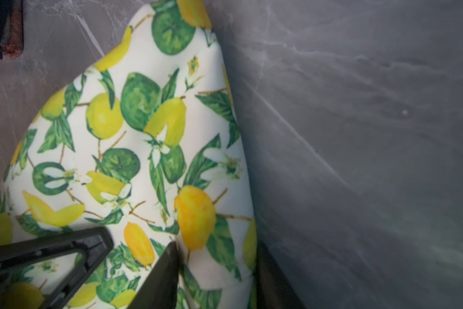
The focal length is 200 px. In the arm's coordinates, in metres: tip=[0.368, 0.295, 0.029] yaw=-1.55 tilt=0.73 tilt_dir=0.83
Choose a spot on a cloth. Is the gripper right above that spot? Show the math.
Cloth: at (128, 159)
Where the gripper would land: (213, 251)
Offset right in the image ~ -0.045 m
Offset up in the image ~ 0.040 m
Image right, in the arm's axes = (cos(yaw), sin(yaw)) = (cos(-1.55), sin(-1.55)) = (0.021, -1.000)
Image up, in the arm's axes = (-sin(yaw), cos(yaw)) = (1.000, 0.021)
Move = offset right * image right + offset up * image up = -0.045 * (0.021, -1.000) + 0.040 * (1.000, 0.021) = (0.039, 0.046) m
New position = tip + move = (0.368, 0.295) + (0.039, 0.046) = (0.407, 0.341) m
Length of the move = sqrt(0.039**2 + 0.046**2) = 0.060 m
Lined up (within 0.02 m)? 0.060 >= 0.02, so no
